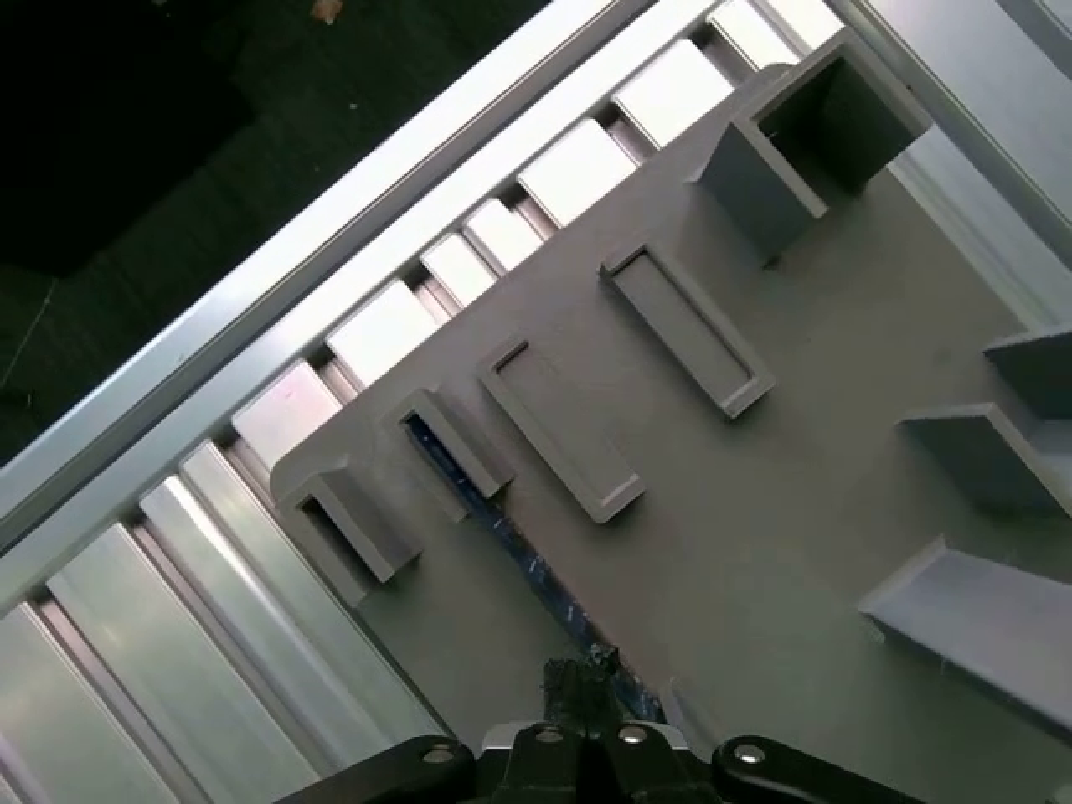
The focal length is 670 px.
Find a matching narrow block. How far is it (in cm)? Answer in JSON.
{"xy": [533, 394], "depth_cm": 19.0}
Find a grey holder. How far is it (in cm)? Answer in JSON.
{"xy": [813, 138], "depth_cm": 19.2}
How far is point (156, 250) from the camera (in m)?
1.052
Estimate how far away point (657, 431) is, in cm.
19.7
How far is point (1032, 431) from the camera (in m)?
0.190
